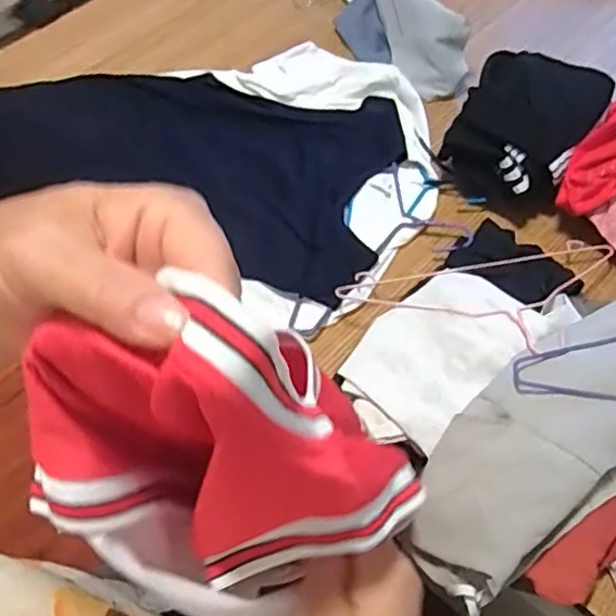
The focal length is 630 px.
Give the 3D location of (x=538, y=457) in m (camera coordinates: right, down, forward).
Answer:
(0.225, 0.146, 0.579)

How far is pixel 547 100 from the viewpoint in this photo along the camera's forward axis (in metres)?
0.865

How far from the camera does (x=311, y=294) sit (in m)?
0.809

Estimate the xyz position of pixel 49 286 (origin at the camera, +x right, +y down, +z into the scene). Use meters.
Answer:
(-0.077, -0.005, 0.210)

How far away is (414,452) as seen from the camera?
64.9 centimetres

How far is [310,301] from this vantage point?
806mm

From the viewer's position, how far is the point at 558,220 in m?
0.897

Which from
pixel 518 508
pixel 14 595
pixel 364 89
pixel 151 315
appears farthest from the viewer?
pixel 364 89

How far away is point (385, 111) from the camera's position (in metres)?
0.968

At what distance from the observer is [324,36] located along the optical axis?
109.5 centimetres

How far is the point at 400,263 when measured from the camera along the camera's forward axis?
0.844m

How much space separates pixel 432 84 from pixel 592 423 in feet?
2.037

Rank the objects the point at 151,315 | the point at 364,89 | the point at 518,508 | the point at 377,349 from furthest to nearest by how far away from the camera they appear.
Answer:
the point at 364,89
the point at 377,349
the point at 518,508
the point at 151,315

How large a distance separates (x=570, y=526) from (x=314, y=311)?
0.396m

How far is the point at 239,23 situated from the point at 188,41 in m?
0.091

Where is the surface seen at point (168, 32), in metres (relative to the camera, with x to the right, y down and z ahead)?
(-0.203, -0.418, 1.091)

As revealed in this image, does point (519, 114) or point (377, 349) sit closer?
point (377, 349)

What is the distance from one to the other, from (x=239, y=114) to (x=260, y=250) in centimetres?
26.0

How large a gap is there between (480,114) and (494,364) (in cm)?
37.7

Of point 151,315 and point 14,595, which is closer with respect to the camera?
point 151,315

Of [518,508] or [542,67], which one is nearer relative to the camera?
[518,508]

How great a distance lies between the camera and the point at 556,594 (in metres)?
0.556

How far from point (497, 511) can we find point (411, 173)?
0.528m
